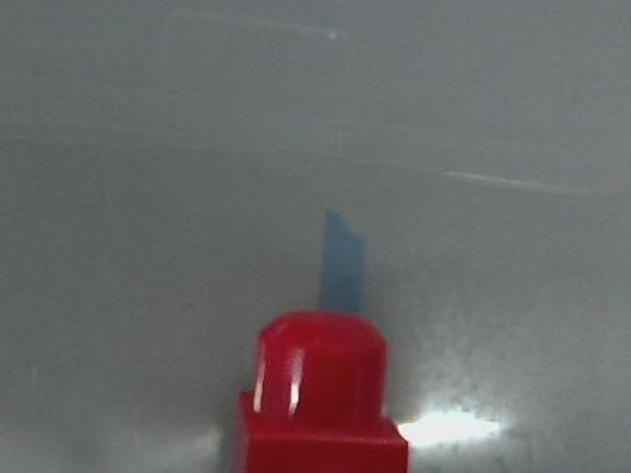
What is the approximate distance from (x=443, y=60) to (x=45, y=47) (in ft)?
0.292

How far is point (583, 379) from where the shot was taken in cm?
19.6

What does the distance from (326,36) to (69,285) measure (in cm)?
8.0

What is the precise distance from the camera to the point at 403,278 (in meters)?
0.187

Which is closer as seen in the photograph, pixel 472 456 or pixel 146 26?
pixel 146 26

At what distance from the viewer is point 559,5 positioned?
18.8 cm

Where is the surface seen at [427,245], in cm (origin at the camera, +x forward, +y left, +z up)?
(18.7, -2.6, -0.2)

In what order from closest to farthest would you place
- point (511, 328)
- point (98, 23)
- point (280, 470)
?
1. point (280, 470)
2. point (98, 23)
3. point (511, 328)

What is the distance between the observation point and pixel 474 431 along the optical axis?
0.192 metres

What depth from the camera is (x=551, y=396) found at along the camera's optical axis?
0.640 ft

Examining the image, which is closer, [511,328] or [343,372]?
[343,372]

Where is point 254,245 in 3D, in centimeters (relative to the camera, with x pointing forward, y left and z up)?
(18.0, 1.4, -0.2)

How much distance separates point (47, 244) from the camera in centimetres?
17.2

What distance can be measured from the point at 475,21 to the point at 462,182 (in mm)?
36

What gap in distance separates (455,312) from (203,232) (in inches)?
2.44

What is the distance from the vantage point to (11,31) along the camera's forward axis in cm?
16.8

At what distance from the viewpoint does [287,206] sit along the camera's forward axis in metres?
0.181

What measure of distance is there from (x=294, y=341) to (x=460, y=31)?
0.081 metres

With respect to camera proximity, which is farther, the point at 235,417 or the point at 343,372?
the point at 235,417

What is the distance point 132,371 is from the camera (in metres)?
0.177

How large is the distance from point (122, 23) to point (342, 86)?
5.1 centimetres

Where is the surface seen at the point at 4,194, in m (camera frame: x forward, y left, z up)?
(0.170, 0.069, 0.009)

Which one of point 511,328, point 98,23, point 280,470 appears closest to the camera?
point 280,470
